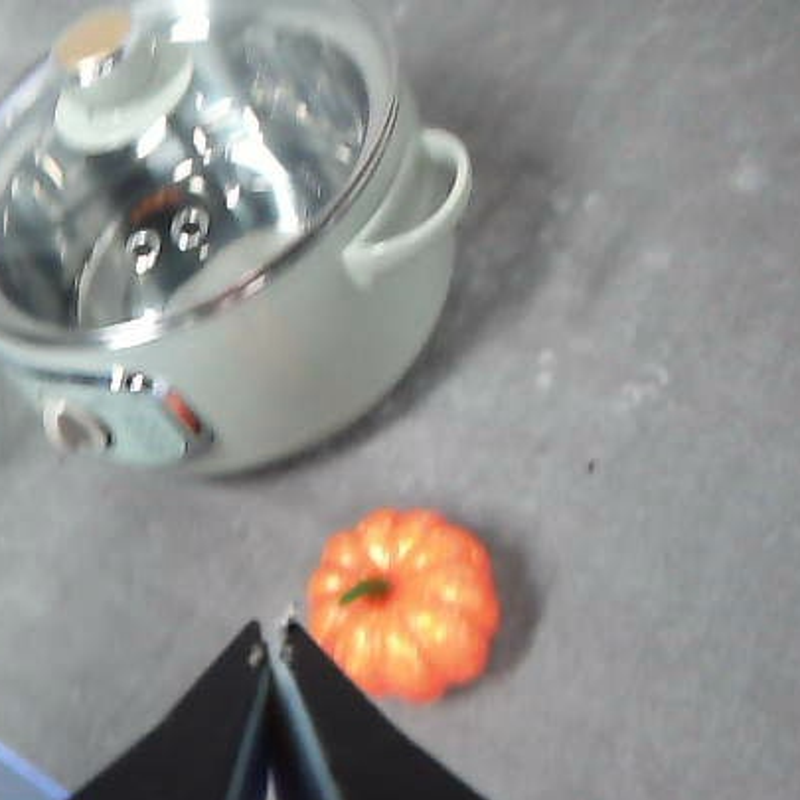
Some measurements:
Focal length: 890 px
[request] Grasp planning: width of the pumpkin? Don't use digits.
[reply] Eight centimetres.
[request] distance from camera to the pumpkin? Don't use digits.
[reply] Thirty-six centimetres.
